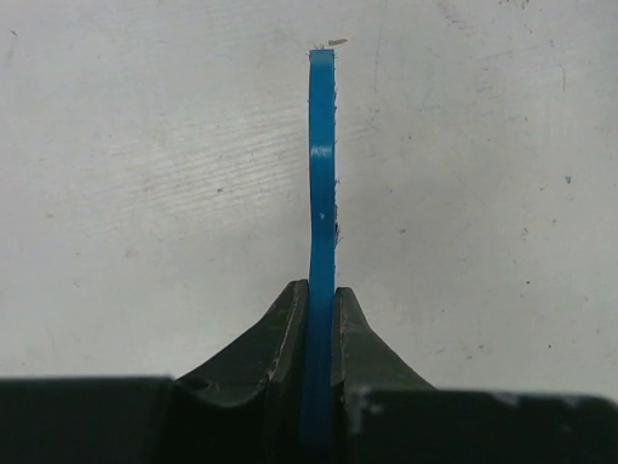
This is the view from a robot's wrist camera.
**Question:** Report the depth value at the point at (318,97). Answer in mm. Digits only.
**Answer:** 150

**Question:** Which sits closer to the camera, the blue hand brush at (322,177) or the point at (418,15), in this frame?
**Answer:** blue hand brush at (322,177)

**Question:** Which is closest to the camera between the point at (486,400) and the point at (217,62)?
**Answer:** point at (486,400)

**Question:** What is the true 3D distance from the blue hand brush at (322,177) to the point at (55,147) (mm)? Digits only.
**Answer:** 243

